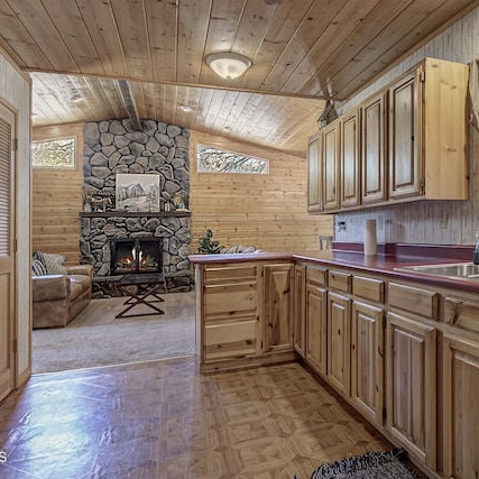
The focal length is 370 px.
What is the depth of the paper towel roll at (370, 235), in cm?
302.3
